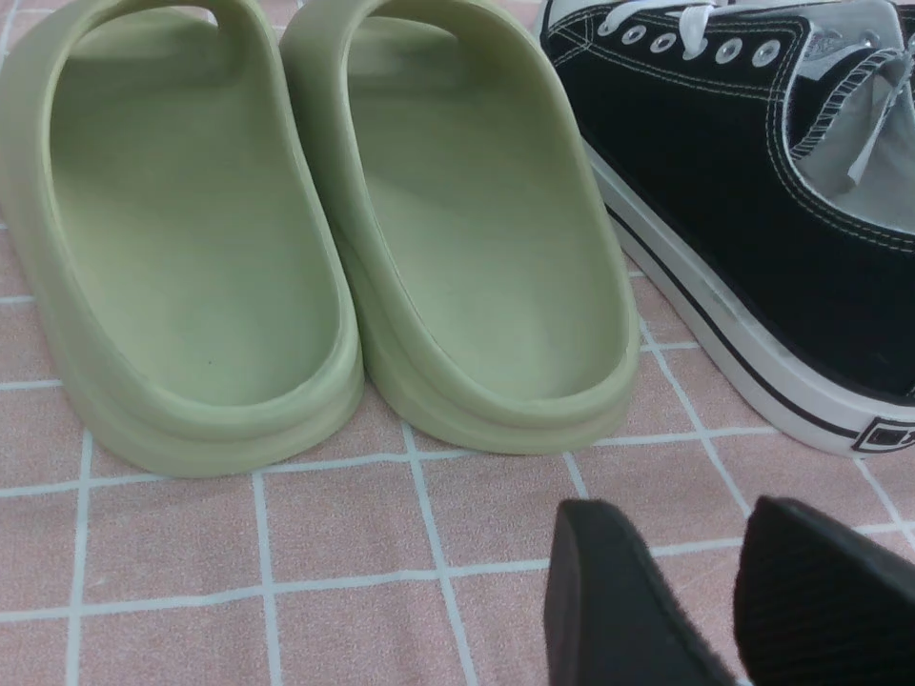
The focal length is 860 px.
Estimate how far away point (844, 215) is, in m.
0.27
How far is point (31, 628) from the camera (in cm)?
23.5
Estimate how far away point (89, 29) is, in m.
0.29
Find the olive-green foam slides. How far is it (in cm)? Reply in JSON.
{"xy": [193, 239], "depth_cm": 31.9}
